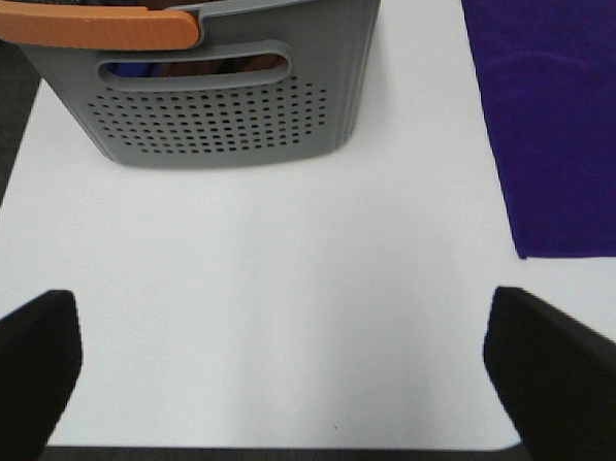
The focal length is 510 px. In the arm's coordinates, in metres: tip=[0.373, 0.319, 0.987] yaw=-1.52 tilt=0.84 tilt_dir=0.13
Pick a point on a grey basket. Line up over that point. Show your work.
Grey basket: pixel (215, 110)
Where the gripper would land: (305, 411)
Gap right in the image ≈ -0.064 m
Gap up in the image ≈ 0.202 m
Image right, in the arm's axes = (cos(yaw), sin(yaw)) = (cos(-1.52), sin(-1.52)) = (0.051, -0.999)
Image up, in the arm's axes = (-sin(yaw), cos(yaw)) = (0.999, 0.051)
Move = gap right * image right + gap up * image up = -0.064 * (0.051, -0.999) + 0.202 * (0.999, 0.051) = (0.199, 0.074) m
Goal = tip + move = (0.373, 0.319) + (0.199, 0.074) = (0.572, 0.393) m
Length of the move = sqrt(0.199^2 + 0.074^2) = 0.212 m
Already lined up (within 0.02 m)? 0.212 >= 0.02, so no
